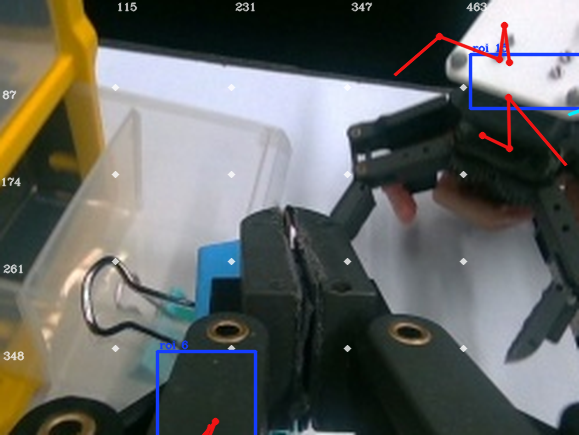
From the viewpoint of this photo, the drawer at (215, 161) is 26cm away.
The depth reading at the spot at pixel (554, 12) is 21cm.
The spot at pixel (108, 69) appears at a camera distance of 42cm.
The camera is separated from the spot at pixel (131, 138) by 24cm.
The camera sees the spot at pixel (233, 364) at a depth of 6cm.
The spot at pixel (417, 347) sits 7cm from the camera.
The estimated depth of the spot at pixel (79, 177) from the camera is 28cm.
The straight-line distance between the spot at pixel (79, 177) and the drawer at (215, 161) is 9cm.
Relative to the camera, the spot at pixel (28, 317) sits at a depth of 17cm.
